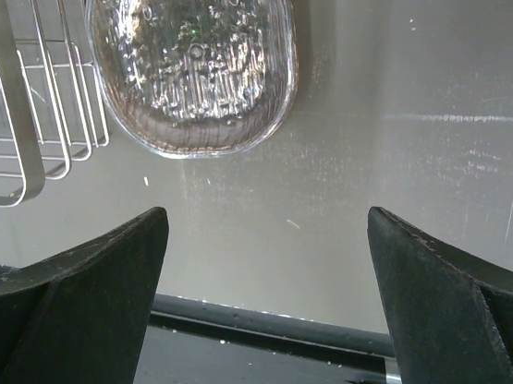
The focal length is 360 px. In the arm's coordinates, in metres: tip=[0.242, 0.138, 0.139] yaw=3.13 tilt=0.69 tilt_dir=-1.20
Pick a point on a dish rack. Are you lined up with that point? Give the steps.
Dish rack: at (42, 116)
Going straight down, the gripper lands at: (320, 153)
Gap right in the image ≈ -0.258 m
Gap up in the image ≈ 0.017 m
Image right, in the arm's axes = (cos(yaw), sin(yaw)) = (cos(3.13), sin(3.13)) = (-1.000, 0.012)
Image up, in the arm's axes = (-sin(yaw), cos(yaw)) = (-0.012, -1.000)
Move = gap right × image right + gap up × image up = -0.258 × (-1.000, 0.012) + 0.017 × (-0.012, -1.000) = (0.258, -0.020) m
Goal = tip + move = (0.242, 0.138) + (0.258, -0.020) = (0.500, 0.118) m
Distance to move = √(0.258² + (-0.020)²) = 0.259 m
Lined up (within 0.02 m)? 0.259 ≥ 0.02, so no
